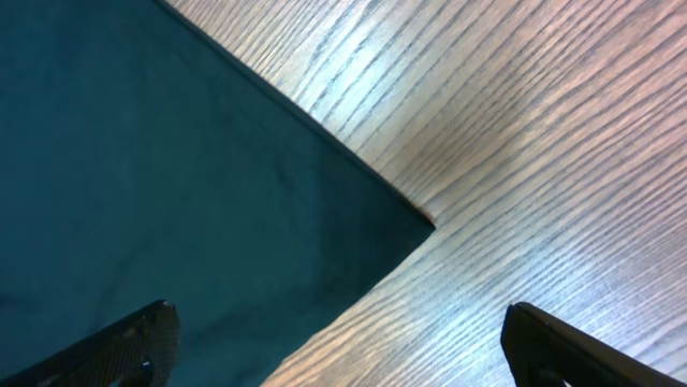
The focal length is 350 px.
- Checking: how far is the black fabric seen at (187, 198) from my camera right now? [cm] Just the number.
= 26.0
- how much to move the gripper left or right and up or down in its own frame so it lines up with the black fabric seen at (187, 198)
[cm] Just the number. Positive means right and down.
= (-11.5, 4.1)
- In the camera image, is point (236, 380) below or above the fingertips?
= below
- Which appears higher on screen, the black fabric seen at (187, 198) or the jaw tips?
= the black fabric seen at (187, 198)
